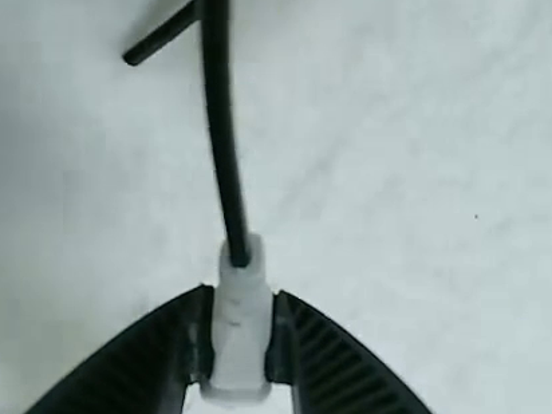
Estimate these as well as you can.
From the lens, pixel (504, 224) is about 186 mm away.
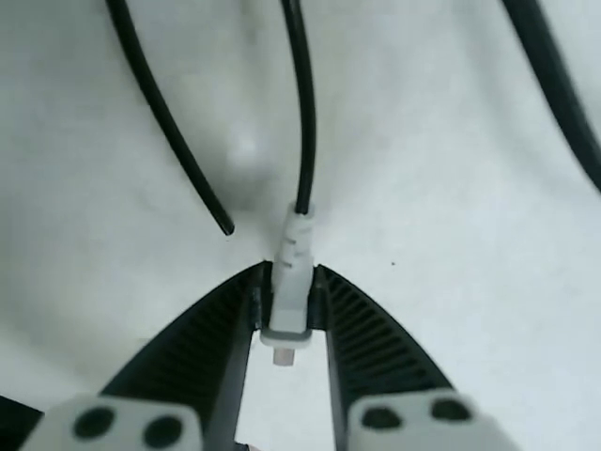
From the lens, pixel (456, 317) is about 146 mm away.
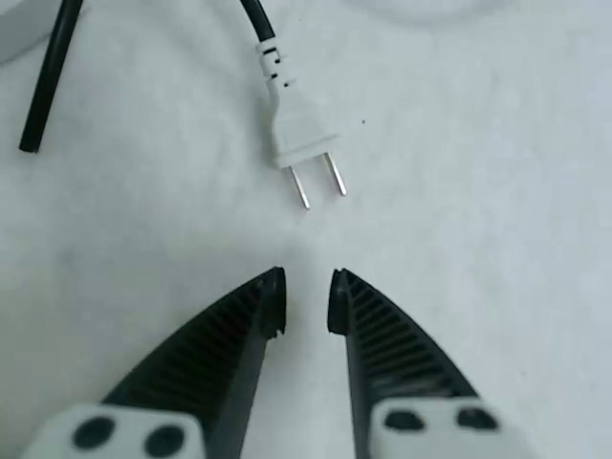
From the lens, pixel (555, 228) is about 145 mm away.
